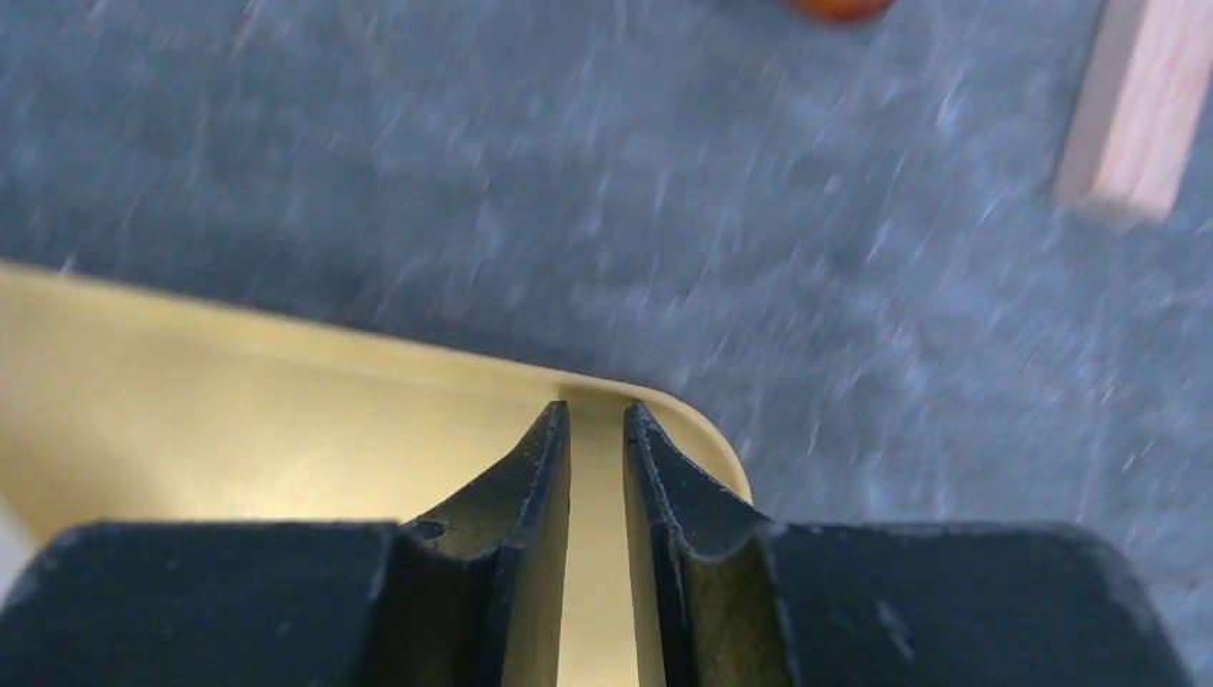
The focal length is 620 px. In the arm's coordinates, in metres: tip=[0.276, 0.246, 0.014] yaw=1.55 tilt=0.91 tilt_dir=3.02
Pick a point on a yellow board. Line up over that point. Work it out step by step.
Yellow board: at (190, 408)
Going straight down, the gripper lands at: (592, 411)
Error right in the image ~ -0.096 m
Error up in the image ~ 0.001 m
Image right, in the arm's axes = (cos(yaw), sin(yaw)) = (cos(1.55), sin(1.55)) = (0.021, 1.000)
Image up, in the arm's axes = (-sin(yaw), cos(yaw)) = (-1.000, 0.021)
Move = error right * image right + error up * image up = -0.096 * (0.021, 1.000) + 0.001 * (-1.000, 0.021) = (-0.003, -0.096) m
New position = tip + move = (0.276, 0.246) + (-0.003, -0.096) = (0.273, 0.150) m
Length of the move = sqrt((-0.003)**2 + (-0.096)**2) = 0.096 m
Lined up before moving (within 0.02 m)? 0.096 >= 0.02, so no
